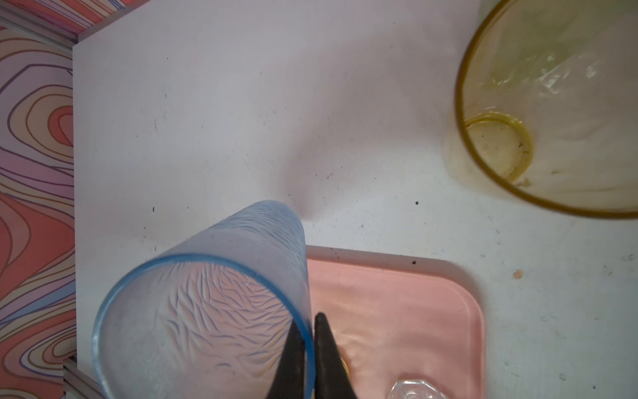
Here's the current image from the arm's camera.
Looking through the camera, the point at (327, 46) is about 26cm away.
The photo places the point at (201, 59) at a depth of 34cm.
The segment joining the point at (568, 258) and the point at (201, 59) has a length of 47cm.
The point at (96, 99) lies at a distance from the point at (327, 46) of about 52cm.
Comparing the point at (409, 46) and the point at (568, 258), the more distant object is the point at (409, 46).
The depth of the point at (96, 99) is 47cm.
